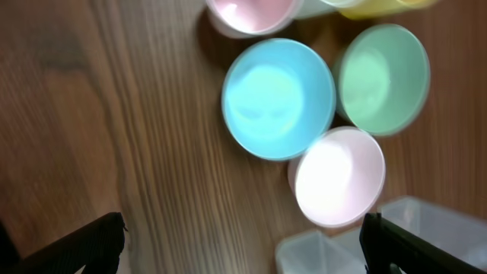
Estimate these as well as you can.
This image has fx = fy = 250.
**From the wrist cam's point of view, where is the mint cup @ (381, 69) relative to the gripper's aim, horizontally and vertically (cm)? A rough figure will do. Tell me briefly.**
Slide 18 cm to the right and 1 cm up.

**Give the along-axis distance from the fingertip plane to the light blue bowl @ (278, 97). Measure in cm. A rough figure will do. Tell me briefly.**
About 21 cm along the axis.

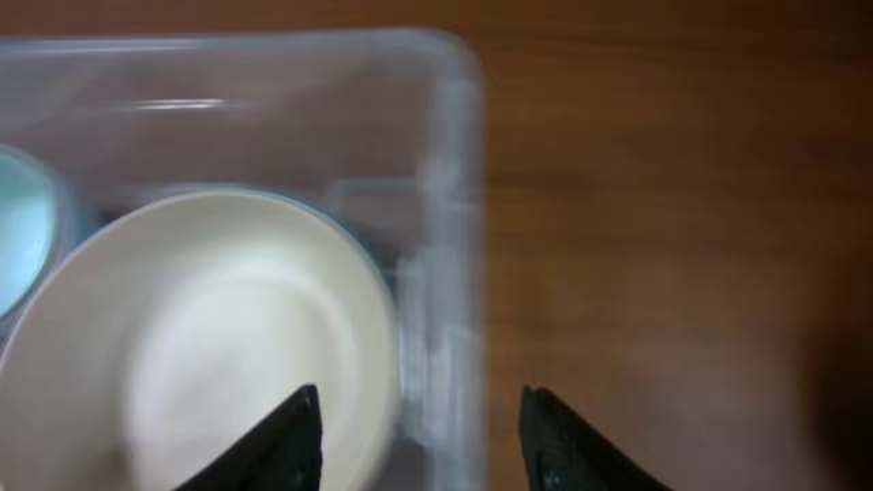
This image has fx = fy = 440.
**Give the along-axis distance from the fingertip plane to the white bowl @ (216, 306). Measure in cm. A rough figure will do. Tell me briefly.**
About 17 cm along the axis.

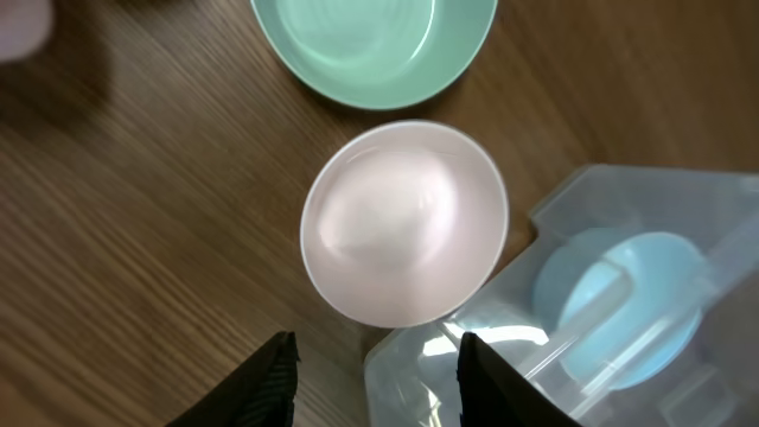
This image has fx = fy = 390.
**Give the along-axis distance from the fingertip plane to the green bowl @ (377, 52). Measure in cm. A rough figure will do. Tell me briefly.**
About 17 cm along the axis.

